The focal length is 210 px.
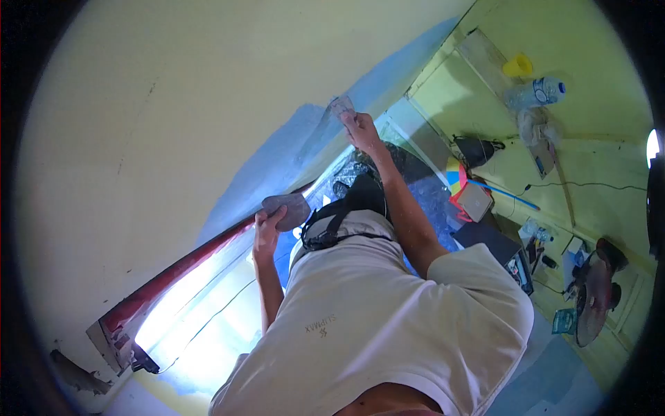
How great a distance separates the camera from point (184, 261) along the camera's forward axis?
40.0cm

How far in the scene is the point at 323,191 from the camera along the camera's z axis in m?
2.036

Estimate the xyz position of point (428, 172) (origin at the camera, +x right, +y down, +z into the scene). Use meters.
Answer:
(0.863, -0.335, 1.932)

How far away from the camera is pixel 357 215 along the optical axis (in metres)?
0.504

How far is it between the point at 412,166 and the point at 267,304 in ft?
6.038

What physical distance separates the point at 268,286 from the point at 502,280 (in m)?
0.446

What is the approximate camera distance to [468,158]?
150.2cm

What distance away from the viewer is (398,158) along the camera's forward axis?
1953 millimetres

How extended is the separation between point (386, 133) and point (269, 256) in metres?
1.752

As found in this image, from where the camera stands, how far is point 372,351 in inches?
6.59

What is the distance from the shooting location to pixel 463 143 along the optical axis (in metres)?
1.449

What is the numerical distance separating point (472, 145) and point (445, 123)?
1.177ft

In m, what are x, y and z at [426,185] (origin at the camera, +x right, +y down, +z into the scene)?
(0.853, -0.206, 1.962)

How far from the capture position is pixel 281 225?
1.670ft

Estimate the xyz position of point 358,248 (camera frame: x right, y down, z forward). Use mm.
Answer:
(35, 79, 391)

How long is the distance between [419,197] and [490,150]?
3.199 ft

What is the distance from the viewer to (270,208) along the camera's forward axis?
0.494 m
